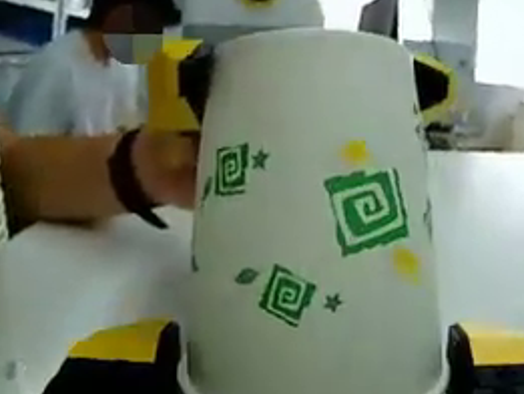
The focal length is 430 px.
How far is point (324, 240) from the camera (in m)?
0.079
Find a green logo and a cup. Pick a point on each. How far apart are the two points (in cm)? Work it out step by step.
Green logo: pixel (368, 204), depth ≈ 8.2 cm
Cup: pixel (314, 320), depth ≈ 7.7 cm
Difference in the image plane ≈ 2.5 cm
Depth difference = 8.2 − 7.7 = 0.5 cm
Distance = √(difference in the image plane² + depth difference²) = √(2.5² + 0.5²) = 2.5 cm
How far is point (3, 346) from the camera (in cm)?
12.3
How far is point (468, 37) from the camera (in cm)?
488.1
